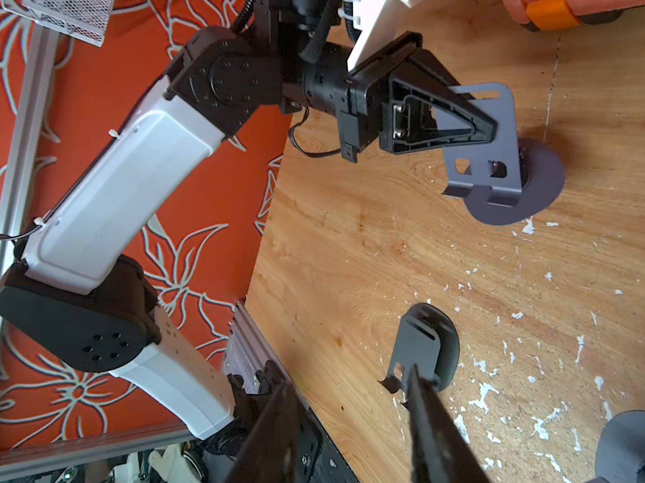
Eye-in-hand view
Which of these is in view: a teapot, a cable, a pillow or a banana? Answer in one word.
Cable
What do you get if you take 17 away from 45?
The result is 28
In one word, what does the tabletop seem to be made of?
Wood
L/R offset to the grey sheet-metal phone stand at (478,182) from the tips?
Roughly 11.3 cm right for the grey sheet-metal phone stand at (478,182).
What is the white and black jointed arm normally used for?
It is used to move and grip objects automatically.
